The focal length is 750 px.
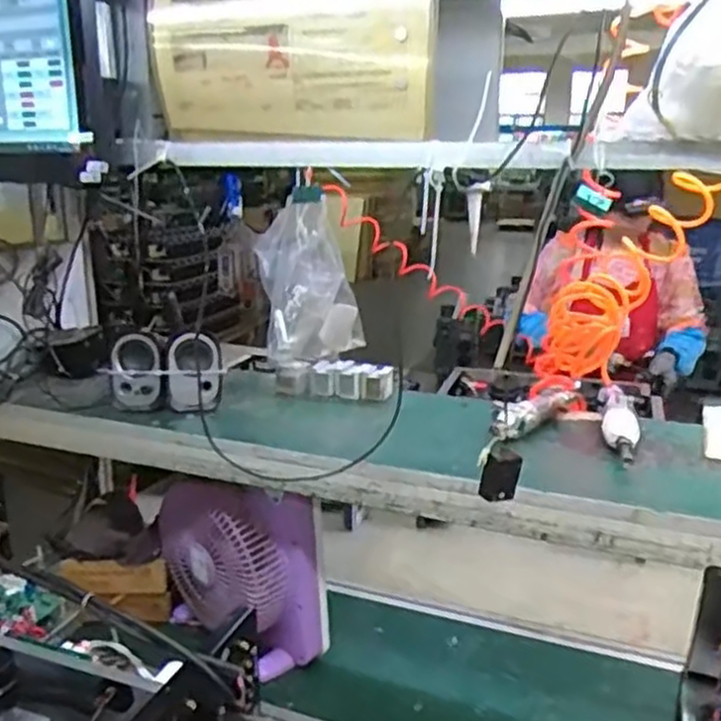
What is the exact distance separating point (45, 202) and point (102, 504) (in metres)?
0.556

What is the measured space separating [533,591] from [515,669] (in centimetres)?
28.8

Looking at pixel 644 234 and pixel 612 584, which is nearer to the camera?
pixel 612 584

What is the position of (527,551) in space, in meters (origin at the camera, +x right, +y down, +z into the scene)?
(0.333, 0.381, 1.500)

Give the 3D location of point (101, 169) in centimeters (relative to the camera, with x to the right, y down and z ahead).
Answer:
(-28.9, -21.3, 83.8)

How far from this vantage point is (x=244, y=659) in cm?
84.9

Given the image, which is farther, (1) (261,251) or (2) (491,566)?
(2) (491,566)

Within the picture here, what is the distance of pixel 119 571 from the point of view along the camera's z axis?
4.179ft

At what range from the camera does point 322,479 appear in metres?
0.944

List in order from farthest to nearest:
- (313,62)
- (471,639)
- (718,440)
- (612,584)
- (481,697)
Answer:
(612,584)
(471,639)
(481,697)
(718,440)
(313,62)

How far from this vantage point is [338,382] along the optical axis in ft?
3.835

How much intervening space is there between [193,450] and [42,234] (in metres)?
0.533

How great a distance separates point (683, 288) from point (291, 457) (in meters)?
1.588

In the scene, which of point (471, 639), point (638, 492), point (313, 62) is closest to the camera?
point (313, 62)

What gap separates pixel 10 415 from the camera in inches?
46.71

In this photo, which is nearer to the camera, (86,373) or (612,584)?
(86,373)

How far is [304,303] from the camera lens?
4.052 ft

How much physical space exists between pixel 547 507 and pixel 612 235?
1.447m

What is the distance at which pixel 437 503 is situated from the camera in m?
0.893

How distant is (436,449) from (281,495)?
23.2 cm

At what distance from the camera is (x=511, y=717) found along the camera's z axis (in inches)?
42.18

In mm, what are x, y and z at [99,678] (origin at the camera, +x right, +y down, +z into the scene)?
(-275, 335, 791)

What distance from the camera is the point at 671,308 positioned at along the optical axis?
2.138 metres
